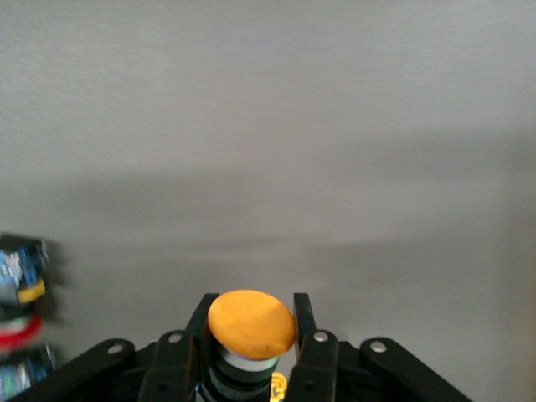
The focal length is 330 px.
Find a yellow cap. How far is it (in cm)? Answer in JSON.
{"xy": [249, 322], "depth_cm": 12.5}
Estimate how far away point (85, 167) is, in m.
0.233
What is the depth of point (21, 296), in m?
0.240
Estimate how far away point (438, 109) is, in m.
0.216
